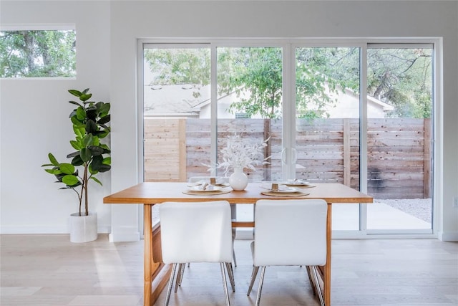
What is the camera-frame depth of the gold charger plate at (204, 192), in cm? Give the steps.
Opposite edges: (182, 193), (231, 191)
Actual size across the view: about 35.4 cm
Size in the image = sqrt((231 - 182)^2 + (193 - 191)^2) = 49 px
Focal length: about 330 px
Depth = focal length * actual size / size in the image = 330 * 35.4 / 49 = 238.4 cm
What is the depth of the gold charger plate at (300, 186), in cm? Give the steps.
Opposite edges: (286, 185), (316, 186)
Actual size across the view: about 24.3 cm
Size in the image = sqrt((316 - 286)^2 + (186 - 185)^2) = 30 px
Depth = focal length * actual size / size in the image = 330 * 24.3 / 30 = 267.3 cm
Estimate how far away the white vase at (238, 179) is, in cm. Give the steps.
Opposite edges: (238, 167), (238, 191)
Actual size across the view: about 17.8 cm
Size in the image = 191 - 167 = 24 px
Depth = focal length * actual size / size in the image = 330 * 17.8 / 24 = 244.8 cm
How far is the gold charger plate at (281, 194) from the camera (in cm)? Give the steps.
Opposite edges: (260, 194), (309, 194)
Actual size across the view: about 34.4 cm
Size in the image = 309 - 260 = 49 px
Depth = focal length * actual size / size in the image = 330 * 34.4 / 49 = 231.7 cm
